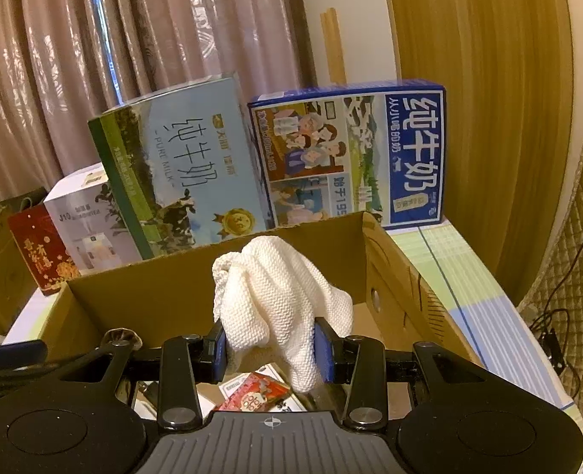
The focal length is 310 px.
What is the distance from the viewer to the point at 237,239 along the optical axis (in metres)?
0.30

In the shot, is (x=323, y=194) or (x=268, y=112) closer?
(x=268, y=112)

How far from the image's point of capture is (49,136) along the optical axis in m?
1.14

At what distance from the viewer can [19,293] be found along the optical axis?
0.90 m

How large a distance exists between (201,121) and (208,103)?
0.02 metres

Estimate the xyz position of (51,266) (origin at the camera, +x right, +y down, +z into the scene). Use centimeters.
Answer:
(-43.3, 5.0, 45.6)

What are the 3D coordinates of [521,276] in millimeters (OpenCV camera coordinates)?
(682, 108, 758)

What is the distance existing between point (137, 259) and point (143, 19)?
1.11 meters

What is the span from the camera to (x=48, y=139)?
1.13 meters

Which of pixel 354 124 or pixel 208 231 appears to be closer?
pixel 354 124

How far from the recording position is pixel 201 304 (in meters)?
0.33

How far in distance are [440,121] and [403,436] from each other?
45.6 cm

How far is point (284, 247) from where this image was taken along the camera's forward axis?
14.5 cm

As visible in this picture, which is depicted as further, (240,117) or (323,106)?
(323,106)

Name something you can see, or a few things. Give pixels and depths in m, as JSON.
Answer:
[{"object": "red snack packet", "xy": [252, 396], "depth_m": 0.247}, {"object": "white knitted cloth", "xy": [277, 298], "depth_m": 0.127}]

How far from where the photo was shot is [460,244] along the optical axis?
447 mm

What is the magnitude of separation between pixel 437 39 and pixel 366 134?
24.7 cm

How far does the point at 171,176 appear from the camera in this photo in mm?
399
